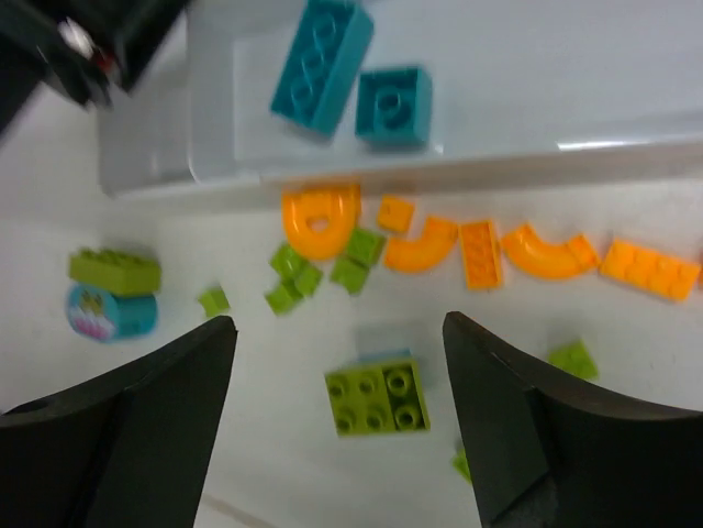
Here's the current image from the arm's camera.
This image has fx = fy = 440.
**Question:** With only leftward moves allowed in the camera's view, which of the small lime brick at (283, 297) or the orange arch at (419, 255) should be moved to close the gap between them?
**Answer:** the orange arch

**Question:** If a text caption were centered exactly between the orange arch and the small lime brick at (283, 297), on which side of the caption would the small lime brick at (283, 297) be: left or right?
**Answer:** left

